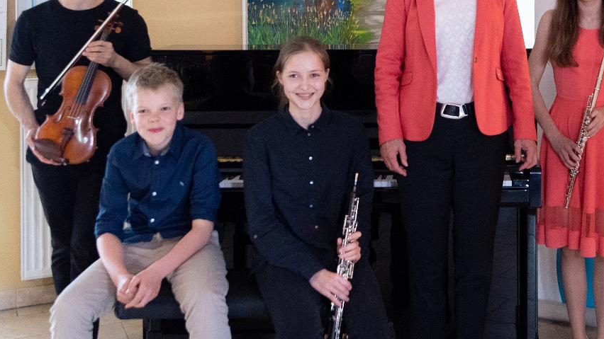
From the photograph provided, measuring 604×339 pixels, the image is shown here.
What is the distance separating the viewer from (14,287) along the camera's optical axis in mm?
3677

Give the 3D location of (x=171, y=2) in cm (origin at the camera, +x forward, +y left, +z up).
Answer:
(352, 51, 66)

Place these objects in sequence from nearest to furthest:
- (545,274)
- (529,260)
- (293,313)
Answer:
(293,313)
(529,260)
(545,274)

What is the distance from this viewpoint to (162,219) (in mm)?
2456

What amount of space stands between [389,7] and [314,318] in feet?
3.03

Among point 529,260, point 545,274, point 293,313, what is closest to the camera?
point 293,313

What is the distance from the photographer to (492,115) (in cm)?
243

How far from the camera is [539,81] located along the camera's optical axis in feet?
9.22

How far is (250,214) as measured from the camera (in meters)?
2.40

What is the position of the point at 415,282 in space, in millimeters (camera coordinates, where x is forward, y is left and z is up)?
(2522, -330, -331)

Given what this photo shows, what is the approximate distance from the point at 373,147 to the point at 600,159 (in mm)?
738

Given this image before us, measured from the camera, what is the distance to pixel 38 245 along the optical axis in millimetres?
3596

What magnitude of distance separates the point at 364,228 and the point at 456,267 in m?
0.32

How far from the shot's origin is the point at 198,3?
11.6 feet

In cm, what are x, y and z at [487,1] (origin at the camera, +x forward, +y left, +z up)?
(245, -52, 48)

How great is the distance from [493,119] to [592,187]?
49 centimetres

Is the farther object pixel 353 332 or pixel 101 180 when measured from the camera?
pixel 101 180

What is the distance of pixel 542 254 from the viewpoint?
3366 millimetres

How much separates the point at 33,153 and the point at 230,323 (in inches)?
33.5

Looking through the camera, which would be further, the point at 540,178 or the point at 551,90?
the point at 551,90

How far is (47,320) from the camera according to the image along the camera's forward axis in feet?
11.5

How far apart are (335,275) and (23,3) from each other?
1.89 metres

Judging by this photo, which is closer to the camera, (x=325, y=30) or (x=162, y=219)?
(x=162, y=219)
